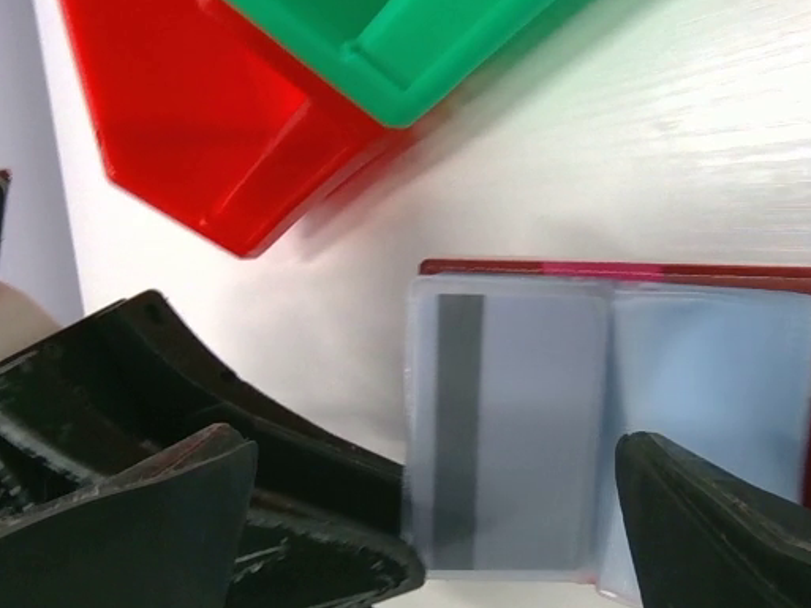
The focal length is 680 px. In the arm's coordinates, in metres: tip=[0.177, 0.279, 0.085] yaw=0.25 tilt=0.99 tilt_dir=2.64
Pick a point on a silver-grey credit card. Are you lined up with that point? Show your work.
Silver-grey credit card: pixel (511, 436)
Where the gripper would land if it went straight down: (613, 385)
Error right in the image: about -0.020 m
Error up in the image: about -0.017 m
Image right, in the arm's axes = (cos(yaw), sin(yaw)) = (cos(0.25), sin(0.25)) = (0.969, 0.247)
Image up, in the arm's axes = (-sin(yaw), cos(yaw)) = (-0.247, 0.969)
Move = error right * image right + error up * image up = -0.020 * (0.969, 0.247) + (-0.017) * (-0.247, 0.969) = (-0.015, -0.021) m
Goal = tip + move = (0.177, 0.279) + (-0.015, -0.021) = (0.162, 0.258) m
Distance to move = sqrt((-0.015)^2 + (-0.021)^2) = 0.026 m
Lined up (within 0.02 m)? 0.026 >= 0.02, so no
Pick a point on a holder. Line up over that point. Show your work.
Holder: pixel (435, 480)
Where the gripper would land if it went straight down: (613, 385)
Error right in the image: about -0.034 m
Error up in the image: about -0.031 m
Image right, in the arm's axes = (cos(yaw), sin(yaw)) = (cos(0.25), sin(0.25)) = (0.969, 0.247)
Image up, in the arm's axes = (-sin(yaw), cos(yaw)) = (-0.247, 0.969)
Move = error right * image right + error up * image up = -0.034 * (0.969, 0.247) + (-0.031) * (-0.247, 0.969) = (-0.025, -0.038) m
Goal = tip + move = (0.177, 0.279) + (-0.025, -0.038) = (0.152, 0.241) m
Distance to move = sqrt((-0.025)^2 + (-0.038)^2) = 0.045 m
Lined up to begin with (within 0.02 m)? 0.045 >= 0.02, so no
